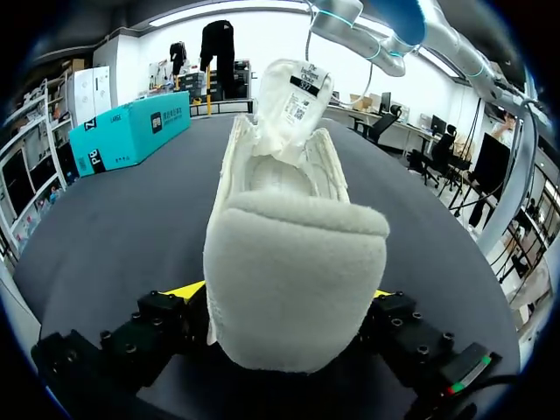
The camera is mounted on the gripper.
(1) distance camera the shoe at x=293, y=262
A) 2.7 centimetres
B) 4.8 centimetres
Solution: B)
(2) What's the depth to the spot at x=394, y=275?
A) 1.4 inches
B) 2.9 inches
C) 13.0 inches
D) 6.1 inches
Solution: D)
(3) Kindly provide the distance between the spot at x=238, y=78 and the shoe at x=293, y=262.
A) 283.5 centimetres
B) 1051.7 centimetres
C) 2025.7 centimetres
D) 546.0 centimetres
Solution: A)
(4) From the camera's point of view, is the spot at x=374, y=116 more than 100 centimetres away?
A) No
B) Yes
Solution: B)
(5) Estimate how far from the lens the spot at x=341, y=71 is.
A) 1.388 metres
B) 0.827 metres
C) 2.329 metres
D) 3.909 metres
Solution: C)
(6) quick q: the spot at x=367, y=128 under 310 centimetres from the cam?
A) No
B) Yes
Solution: B)
